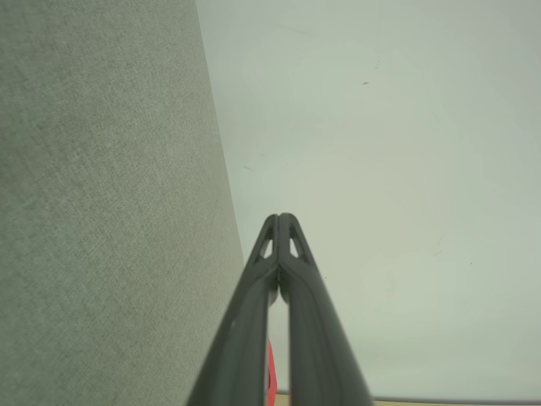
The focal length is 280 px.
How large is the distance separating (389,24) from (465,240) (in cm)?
43.9

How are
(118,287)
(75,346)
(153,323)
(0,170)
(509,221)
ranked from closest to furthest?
(0,170), (75,346), (118,287), (153,323), (509,221)

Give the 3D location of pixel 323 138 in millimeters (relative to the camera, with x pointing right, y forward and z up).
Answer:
(99, 509, 120)

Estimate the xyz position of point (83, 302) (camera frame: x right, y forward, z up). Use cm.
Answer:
(-11.6, 16.4, -6.2)

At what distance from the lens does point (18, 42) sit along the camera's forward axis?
126mm

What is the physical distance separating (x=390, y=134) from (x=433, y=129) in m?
0.074

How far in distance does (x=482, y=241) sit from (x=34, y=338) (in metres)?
0.699

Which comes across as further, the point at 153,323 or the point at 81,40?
the point at 153,323

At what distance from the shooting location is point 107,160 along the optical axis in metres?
0.185

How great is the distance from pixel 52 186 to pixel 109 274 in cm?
7.1

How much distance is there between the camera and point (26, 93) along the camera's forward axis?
13.1cm

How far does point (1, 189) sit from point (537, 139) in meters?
0.687

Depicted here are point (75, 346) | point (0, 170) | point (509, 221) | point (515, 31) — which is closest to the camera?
point (0, 170)

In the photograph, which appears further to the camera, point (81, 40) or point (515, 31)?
point (515, 31)

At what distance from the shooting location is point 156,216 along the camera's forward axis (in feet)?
0.801

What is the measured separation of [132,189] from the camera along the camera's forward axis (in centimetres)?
21.1

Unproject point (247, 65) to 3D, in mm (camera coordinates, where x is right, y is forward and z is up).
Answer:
(-40, 486, 244)

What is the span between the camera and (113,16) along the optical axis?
0.195m

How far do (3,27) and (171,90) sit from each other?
16.8cm

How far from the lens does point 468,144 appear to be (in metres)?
0.474

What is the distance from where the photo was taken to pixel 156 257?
0.795 feet

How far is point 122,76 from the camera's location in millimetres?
204

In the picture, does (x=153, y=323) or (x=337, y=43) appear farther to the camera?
(x=337, y=43)
